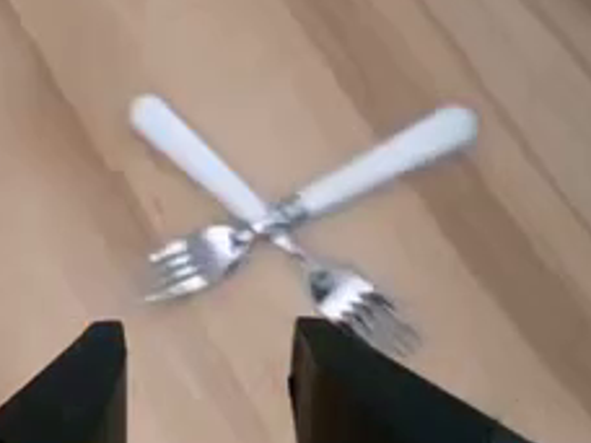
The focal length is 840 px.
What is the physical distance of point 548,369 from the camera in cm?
37.6

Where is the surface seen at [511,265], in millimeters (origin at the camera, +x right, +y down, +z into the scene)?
(90, 19, 383)

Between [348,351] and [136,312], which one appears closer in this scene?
[348,351]

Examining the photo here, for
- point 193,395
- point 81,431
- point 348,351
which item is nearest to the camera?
point 81,431

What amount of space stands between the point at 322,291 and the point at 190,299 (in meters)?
0.06

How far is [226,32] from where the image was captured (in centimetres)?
40.4

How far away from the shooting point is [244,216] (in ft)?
1.26

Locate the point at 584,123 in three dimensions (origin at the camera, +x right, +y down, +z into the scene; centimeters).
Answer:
(12.1, -4.3, 39.0)

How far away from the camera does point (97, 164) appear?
399 mm

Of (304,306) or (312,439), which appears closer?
(312,439)

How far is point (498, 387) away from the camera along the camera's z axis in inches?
14.81

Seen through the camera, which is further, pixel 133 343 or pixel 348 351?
pixel 133 343

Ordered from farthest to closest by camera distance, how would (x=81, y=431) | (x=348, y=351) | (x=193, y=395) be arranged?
(x=193, y=395), (x=348, y=351), (x=81, y=431)

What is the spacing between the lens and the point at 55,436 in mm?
70

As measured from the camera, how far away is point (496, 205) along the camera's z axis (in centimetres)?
38.7

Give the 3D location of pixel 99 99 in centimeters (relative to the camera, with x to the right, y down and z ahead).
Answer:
(-9.7, -6.0, 40.3)

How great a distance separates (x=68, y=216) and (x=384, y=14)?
0.18m

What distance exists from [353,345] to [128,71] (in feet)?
1.08

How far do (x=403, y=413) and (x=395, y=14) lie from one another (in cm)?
34.0

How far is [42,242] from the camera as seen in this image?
39.5 centimetres

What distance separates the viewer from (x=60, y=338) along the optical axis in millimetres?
388

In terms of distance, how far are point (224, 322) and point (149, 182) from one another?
2.96 inches

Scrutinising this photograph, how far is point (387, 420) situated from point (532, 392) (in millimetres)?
313
